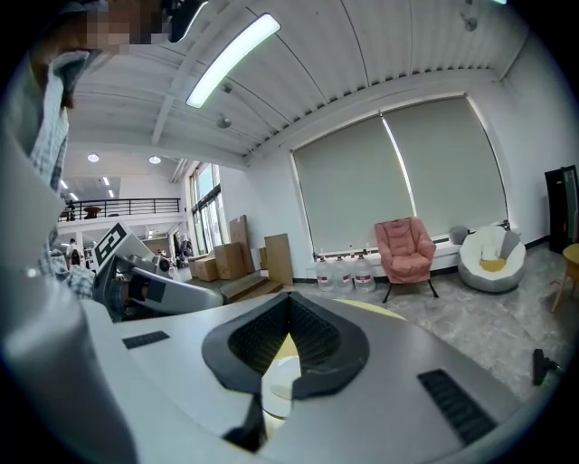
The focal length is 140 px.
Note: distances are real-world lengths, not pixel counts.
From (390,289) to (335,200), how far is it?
1.467 metres

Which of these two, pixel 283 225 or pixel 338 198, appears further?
pixel 283 225

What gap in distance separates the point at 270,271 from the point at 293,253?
65.5cm

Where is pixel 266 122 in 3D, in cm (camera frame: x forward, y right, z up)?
(197.6, -39.5, 177.9)

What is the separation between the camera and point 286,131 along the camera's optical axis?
2.206m

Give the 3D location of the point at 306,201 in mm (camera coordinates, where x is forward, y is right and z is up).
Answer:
(2423, 297, 470)

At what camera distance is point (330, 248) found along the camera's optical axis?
7.162ft

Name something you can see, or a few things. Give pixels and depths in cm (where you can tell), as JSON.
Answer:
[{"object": "pink armchair", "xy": [403, 247], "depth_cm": 139.0}, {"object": "plate", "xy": [282, 381]}]

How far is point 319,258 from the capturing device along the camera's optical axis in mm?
2224

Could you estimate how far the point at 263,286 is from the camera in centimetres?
238.4

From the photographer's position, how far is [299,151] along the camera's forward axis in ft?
7.988

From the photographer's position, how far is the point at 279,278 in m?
2.578

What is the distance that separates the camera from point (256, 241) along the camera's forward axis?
9.837ft

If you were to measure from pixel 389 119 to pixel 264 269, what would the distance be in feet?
11.626

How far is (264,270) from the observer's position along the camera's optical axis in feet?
9.292

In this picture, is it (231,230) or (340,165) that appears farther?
(231,230)

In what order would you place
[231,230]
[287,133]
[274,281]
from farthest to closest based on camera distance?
[231,230]
[274,281]
[287,133]

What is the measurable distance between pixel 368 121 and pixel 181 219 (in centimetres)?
851.2
